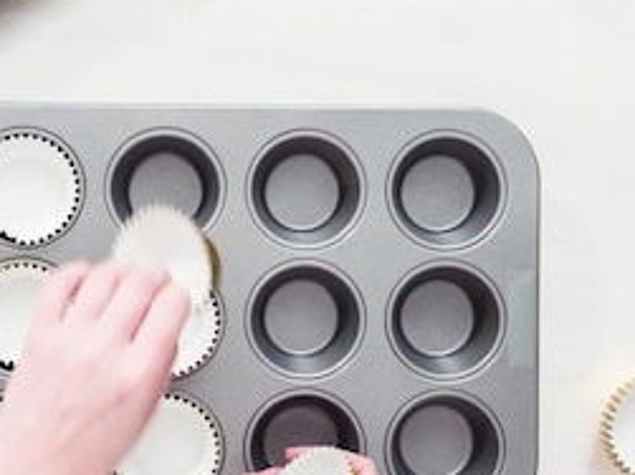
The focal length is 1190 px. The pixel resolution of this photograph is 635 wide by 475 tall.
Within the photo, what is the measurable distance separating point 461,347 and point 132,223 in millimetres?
251

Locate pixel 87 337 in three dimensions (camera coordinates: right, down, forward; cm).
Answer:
(-12, 5, 60)

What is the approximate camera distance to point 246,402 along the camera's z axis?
2.58ft

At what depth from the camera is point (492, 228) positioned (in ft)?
2.63

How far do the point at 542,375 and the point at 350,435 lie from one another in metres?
0.15

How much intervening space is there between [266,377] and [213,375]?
0.12ft

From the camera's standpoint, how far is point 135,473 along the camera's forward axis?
79 centimetres

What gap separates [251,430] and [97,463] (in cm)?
20

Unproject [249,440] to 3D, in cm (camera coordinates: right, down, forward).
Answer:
(-5, 14, 79)

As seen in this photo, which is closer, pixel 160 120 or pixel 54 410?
pixel 54 410

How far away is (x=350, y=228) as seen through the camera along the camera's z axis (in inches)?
31.2

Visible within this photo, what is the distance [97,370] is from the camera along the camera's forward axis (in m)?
0.60

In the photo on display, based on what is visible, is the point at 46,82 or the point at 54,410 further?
the point at 46,82

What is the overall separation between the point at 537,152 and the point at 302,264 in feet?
0.64

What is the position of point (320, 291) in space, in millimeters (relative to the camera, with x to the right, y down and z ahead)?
(1, 38, 833)

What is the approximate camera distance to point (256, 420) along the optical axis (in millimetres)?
788

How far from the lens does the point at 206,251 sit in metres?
0.75

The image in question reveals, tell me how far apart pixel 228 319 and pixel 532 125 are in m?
0.26

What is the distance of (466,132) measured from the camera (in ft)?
2.64

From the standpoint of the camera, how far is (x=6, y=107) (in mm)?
772

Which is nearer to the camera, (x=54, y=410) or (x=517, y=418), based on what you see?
(x=54, y=410)
